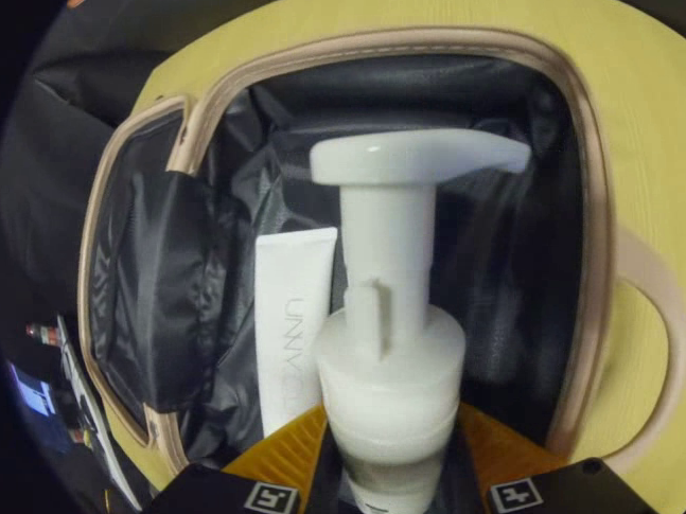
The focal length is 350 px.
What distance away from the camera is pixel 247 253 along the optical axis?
0.23 metres

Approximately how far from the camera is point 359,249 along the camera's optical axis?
0.266 ft

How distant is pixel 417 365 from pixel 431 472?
2.37 inches

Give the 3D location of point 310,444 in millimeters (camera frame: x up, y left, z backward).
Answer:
(-71, 13, -101)

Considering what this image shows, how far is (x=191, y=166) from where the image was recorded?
0.678ft

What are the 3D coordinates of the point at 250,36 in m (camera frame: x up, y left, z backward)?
(0.336, 0.133, -0.368)

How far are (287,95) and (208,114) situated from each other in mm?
55

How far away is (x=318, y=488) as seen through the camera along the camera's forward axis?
0.253ft

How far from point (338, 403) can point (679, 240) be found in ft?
0.79

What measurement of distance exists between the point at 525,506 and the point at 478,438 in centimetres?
4.1

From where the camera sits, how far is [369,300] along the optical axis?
0.270 feet

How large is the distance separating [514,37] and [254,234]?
206mm

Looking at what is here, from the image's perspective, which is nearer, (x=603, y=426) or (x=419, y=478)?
(x=419, y=478)

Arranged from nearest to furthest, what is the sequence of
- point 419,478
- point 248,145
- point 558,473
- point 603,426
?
point 558,473 < point 419,478 < point 603,426 < point 248,145

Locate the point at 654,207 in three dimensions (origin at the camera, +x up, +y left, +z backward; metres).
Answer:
(0.044, -0.210, -0.165)

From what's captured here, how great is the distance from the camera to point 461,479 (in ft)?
0.25

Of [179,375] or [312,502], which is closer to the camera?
[312,502]

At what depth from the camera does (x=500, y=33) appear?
126mm

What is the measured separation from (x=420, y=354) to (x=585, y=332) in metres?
0.07

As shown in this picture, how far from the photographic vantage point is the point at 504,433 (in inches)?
3.77

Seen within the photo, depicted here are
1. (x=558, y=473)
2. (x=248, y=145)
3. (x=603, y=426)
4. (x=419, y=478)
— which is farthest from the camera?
(x=248, y=145)

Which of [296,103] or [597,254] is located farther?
[296,103]

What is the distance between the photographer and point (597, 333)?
0.327 ft
